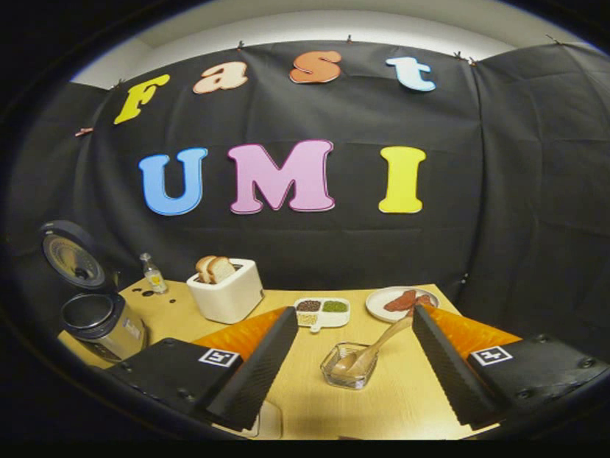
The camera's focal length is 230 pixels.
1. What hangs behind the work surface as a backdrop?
A black cloth or curtain
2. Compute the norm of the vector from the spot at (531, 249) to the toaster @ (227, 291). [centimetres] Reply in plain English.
Roughly 99.2 centimetres in a straight line.
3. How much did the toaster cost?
The photo doesn't show what the toaster cost, so I can't tell.
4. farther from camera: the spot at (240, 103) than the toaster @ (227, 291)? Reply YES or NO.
YES
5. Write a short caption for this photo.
Gripper facing a tabletop breakfast setup
